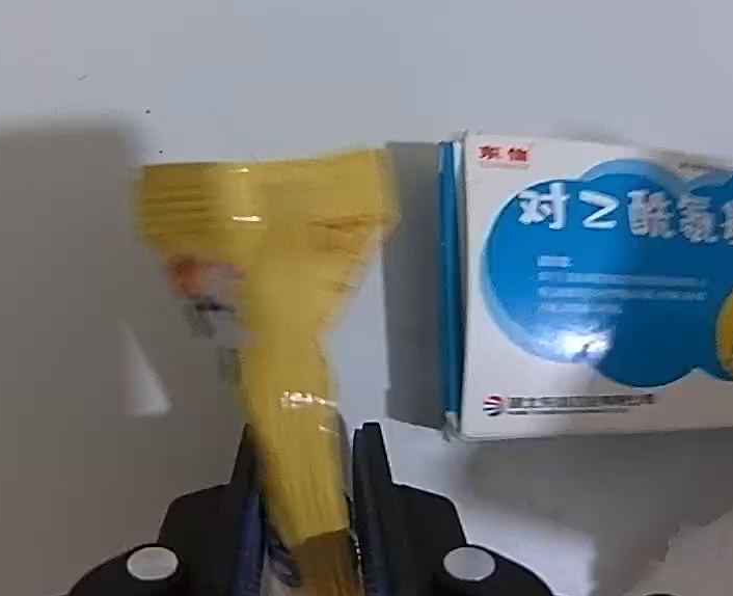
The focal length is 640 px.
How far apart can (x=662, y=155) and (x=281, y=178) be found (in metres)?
0.086

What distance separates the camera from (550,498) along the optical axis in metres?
0.139

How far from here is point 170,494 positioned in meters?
0.131

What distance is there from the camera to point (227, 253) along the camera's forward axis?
88mm

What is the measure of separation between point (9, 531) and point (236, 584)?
0.083m

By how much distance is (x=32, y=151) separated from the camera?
0.445 feet

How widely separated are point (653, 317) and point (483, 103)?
6.4 cm

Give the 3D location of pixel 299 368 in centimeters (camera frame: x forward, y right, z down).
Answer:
(8.8, -0.9, 1.0)

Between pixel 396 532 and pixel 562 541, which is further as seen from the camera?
pixel 562 541

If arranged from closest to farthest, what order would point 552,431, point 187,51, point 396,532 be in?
point 396,532 < point 552,431 < point 187,51

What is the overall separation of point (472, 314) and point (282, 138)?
60mm

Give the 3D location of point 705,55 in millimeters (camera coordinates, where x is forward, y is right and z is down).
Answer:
(155, 99, -68)

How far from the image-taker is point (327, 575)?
3.85 inches

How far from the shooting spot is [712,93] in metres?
0.154

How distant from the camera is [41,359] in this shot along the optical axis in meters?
0.131

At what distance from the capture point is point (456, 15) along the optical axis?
0.488 feet

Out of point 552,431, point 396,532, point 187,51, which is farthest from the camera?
point 187,51

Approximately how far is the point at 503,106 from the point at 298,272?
0.277 feet

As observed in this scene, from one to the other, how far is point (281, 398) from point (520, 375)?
0.051m

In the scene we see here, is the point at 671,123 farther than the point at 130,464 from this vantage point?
Yes

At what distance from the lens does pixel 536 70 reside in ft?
0.488

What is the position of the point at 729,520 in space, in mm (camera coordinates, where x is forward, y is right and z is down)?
(142, 97, 59)

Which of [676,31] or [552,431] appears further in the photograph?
[676,31]
